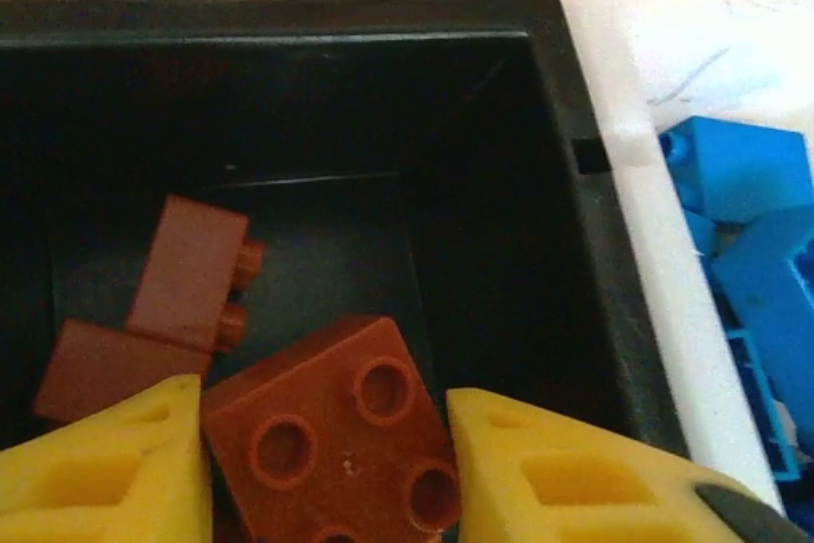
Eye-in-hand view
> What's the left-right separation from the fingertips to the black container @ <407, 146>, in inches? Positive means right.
0.8
